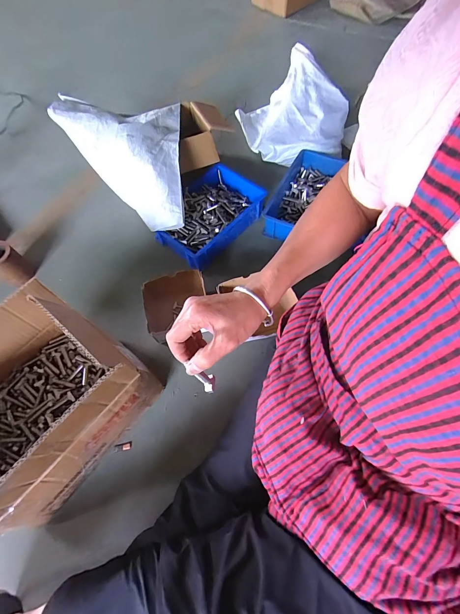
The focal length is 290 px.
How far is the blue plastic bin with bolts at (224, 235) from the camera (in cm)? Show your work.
Endpoints: (243, 176), (180, 257)
Real size ≈ 29.6 cm
Size in the image = √((243 - 180)² + (257 - 176)²) = 103 px
Distance from the camera = focal length × real size / size in the image = 290 × 29.6 / 103 = 83.3 cm
